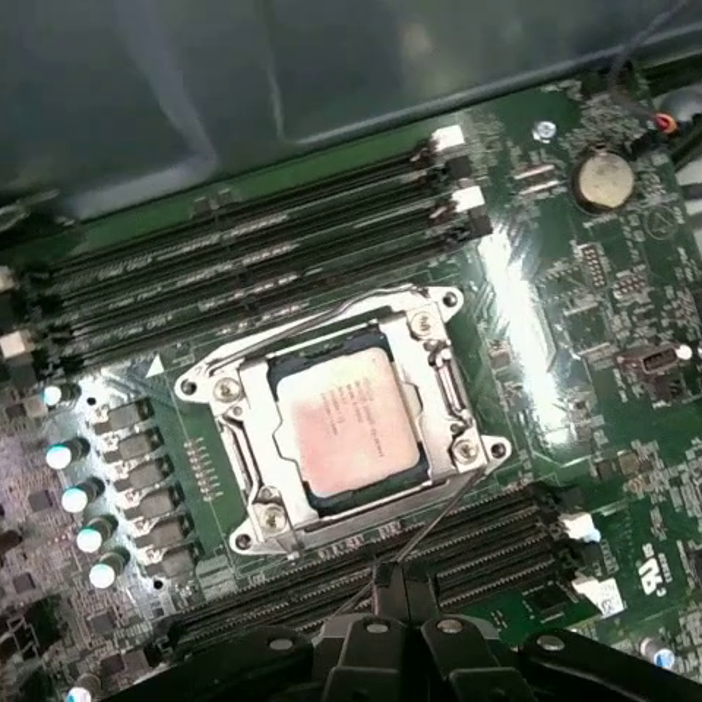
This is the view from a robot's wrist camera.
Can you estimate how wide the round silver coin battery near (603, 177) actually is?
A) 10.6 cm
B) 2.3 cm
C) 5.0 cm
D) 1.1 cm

B

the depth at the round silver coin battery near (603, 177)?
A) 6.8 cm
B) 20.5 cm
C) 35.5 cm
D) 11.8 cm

B

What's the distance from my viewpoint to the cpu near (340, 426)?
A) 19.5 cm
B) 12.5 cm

A

